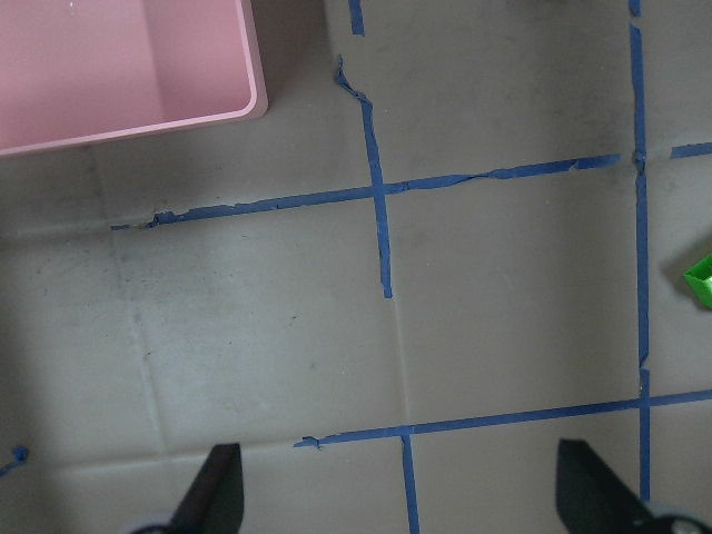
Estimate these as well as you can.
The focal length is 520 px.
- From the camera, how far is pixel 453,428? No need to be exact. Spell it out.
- fifty-two centimetres
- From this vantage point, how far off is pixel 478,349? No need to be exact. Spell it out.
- fifty centimetres
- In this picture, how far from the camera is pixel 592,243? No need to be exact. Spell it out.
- forty-eight centimetres
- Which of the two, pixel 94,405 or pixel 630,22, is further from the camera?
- pixel 94,405
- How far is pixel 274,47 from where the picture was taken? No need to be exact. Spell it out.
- forty-five centimetres
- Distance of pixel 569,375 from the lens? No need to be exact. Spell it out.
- fifty-one centimetres
